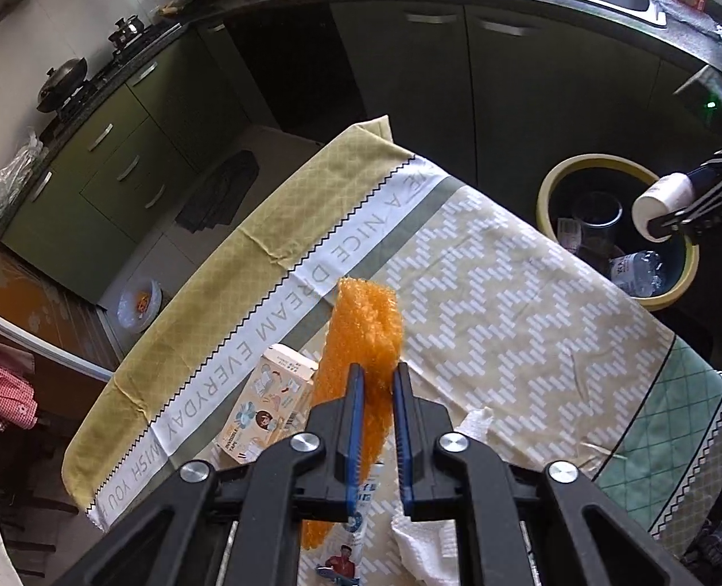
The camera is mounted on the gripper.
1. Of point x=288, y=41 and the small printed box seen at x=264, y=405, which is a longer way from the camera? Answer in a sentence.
Between point x=288, y=41 and the small printed box seen at x=264, y=405, the one lying at greater depth is point x=288, y=41.
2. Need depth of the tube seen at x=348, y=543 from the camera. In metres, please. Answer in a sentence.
The estimated depth of the tube seen at x=348, y=543 from the camera is 0.233 m.
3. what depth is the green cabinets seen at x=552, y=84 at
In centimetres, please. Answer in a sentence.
Measured from the camera, the green cabinets seen at x=552, y=84 is 55.2 cm away.
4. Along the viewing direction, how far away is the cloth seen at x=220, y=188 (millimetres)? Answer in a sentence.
From the lens, the cloth seen at x=220, y=188 is about 1621 mm away.
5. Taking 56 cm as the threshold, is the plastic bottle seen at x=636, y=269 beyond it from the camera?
no
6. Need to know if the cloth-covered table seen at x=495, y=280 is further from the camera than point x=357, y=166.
no
